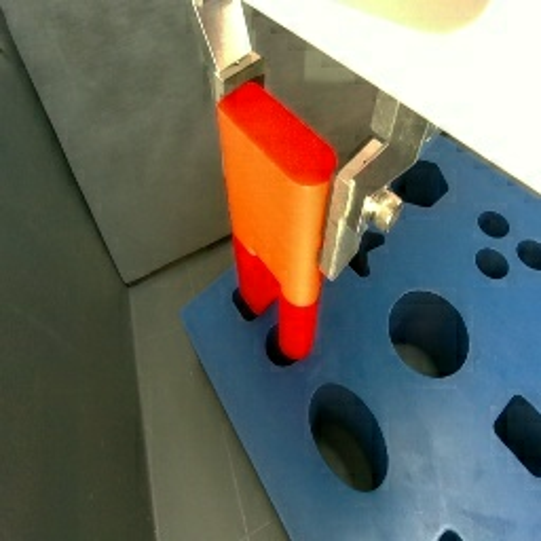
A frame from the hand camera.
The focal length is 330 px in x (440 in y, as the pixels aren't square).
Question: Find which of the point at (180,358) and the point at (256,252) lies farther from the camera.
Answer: point at (180,358)

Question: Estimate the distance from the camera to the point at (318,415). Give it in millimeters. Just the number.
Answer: 204

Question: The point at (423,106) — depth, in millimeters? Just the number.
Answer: 72

